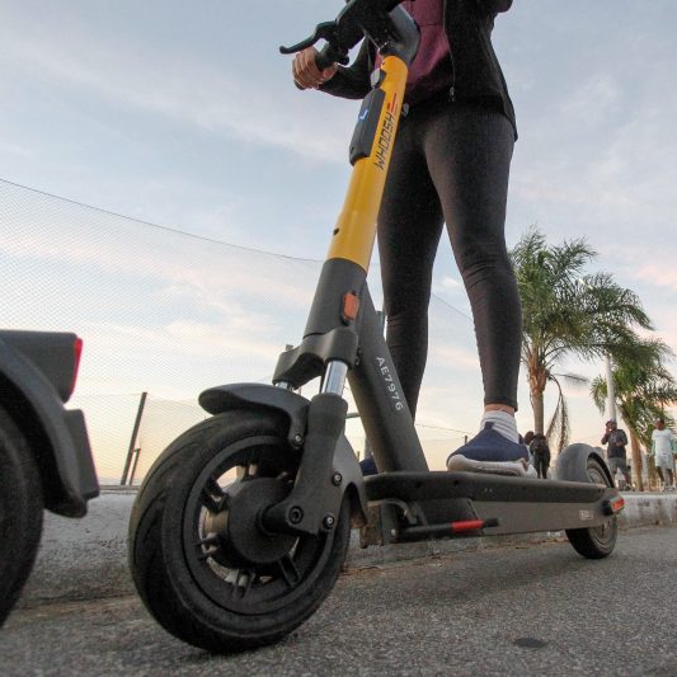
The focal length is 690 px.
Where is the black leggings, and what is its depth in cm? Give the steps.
Position in the image: (473, 215)
Endpoints: (445, 103), (485, 403)
Span in pixels = √((485 - 445)² + (403 - 103)²) = 303 px
Actual span ≈ 60.7 cm
Depth = focal length × actual span / span in pixels = 690 × 60.7 / 303 = 138.2 cm
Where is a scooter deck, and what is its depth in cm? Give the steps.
Position in the image: (485, 504)
Endpoints: (368, 499), (620, 504)
Span in pixels = √((620 - 368)² + (504 - 499)²) = 252 px
Actual span ≈ 41.7 cm
Depth = focal length × actual span / span in pixels = 690 × 41.7 / 252 = 114.2 cm
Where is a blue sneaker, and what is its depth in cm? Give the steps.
Position in the image: (493, 456)
Endpoints: (451, 454), (530, 460)
Span in pixels = √((530 - 451)² + (460 - 454)²) = 79 px
Actual span ≈ 14.3 cm
Depth = focal length × actual span / span in pixels = 690 × 14.3 / 79 = 124.9 cm
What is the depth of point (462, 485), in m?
1.120
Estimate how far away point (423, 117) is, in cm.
145.2
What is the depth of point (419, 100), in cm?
146.2
